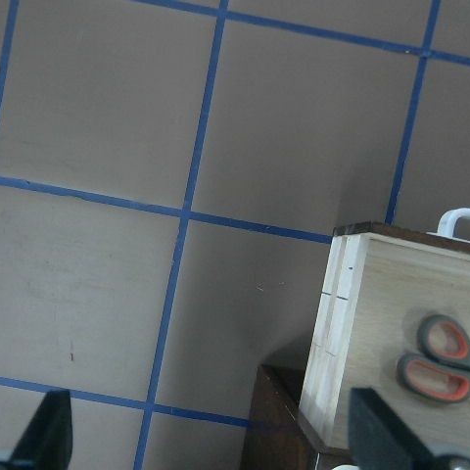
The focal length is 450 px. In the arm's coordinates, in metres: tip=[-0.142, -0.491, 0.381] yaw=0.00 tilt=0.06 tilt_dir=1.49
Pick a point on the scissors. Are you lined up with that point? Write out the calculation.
Scissors: pixel (446, 376)
Where the gripper would land: (181, 270)
Offset right in the image ≈ 0.248 m
Offset up in the image ≈ -0.088 m
Image right, in the arm's axes = (cos(yaw), sin(yaw)) = (cos(0.00), sin(0.00)) = (1.000, 0.000)
Image up, in the arm's axes = (-sin(yaw), cos(yaw)) = (0.000, 1.000)
Move = offset right * image right + offset up * image up = 0.248 * (1.000, 0.000) + (-0.088) * (0.000, 1.000) = (0.248, -0.088) m
Goal = tip + move = (-0.142, -0.491) + (0.248, -0.088) = (0.106, -0.579) m
Distance to move = sqrt(0.248^2 + (-0.088)^2) = 0.263 m
Lined up (within 0.02 m)? 0.263 >= 0.02, so no
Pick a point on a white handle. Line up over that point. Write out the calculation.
White handle: pixel (448, 219)
Where the gripper would land: (181, 270)
Offset right in the image ≈ 0.233 m
Offset up in the image ≈ 0.061 m
Image right, in the arm's axes = (cos(yaw), sin(yaw)) = (cos(0.00), sin(0.00)) = (1.000, 0.000)
Image up, in the arm's axes = (-sin(yaw), cos(yaw)) = (0.000, 1.000)
Move = offset right * image right + offset up * image up = 0.233 * (1.000, 0.000) + 0.061 * (0.000, 1.000) = (0.233, 0.061) m
Goal = tip + move = (-0.142, -0.491) + (0.233, 0.061) = (0.091, -0.430) m
Distance to move = sqrt(0.233^2 + 0.061^2) = 0.241 m
Lined up to begin with (within 0.02 m)? 0.241 >= 0.02, so no
